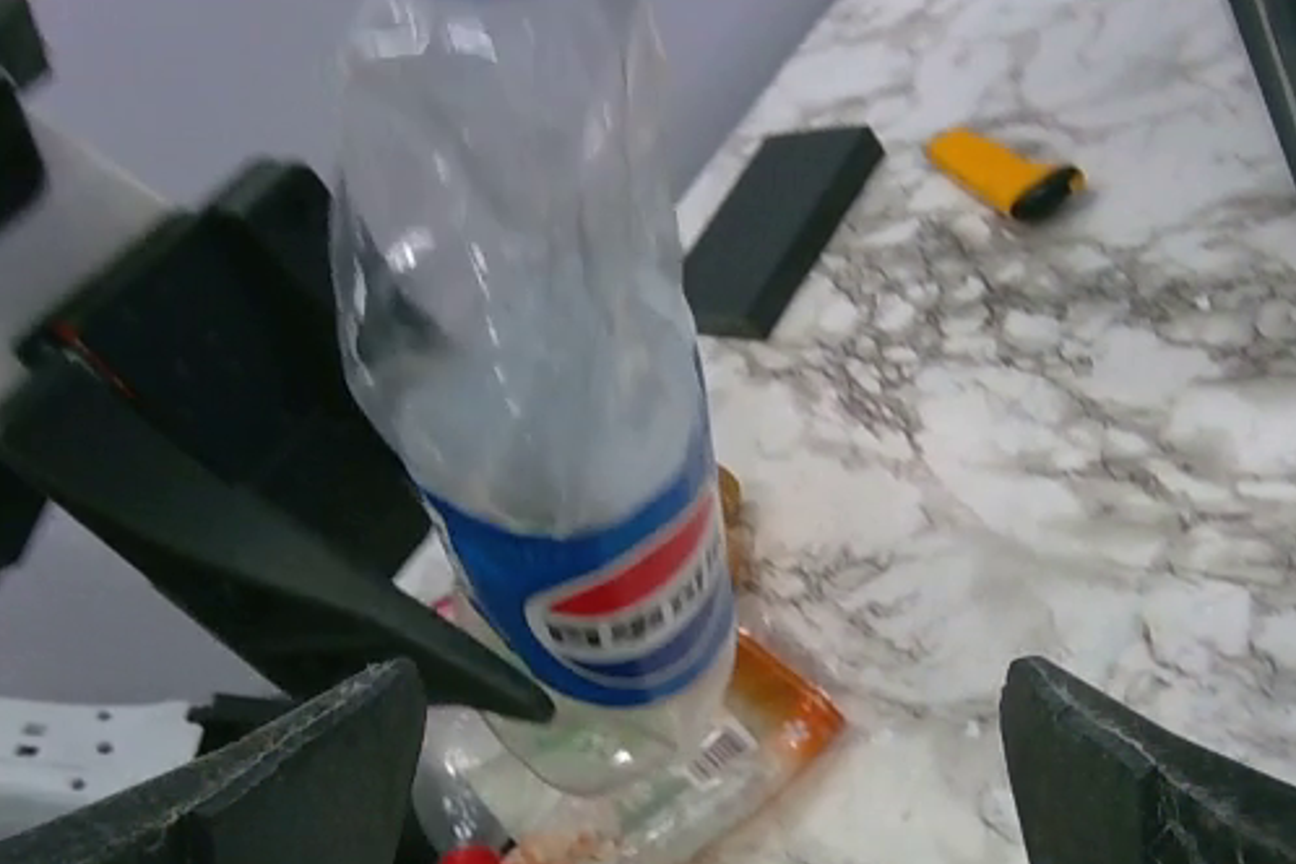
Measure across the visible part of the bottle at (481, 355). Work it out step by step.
Real span ≈ 5.2 cm
Opposite edges: (348, 374), (691, 327)
Apparent span = √((691 − 348)² + (374 − 327)²) = 346 px
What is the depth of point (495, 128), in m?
0.119
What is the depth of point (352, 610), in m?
0.213
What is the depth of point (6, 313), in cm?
21.7
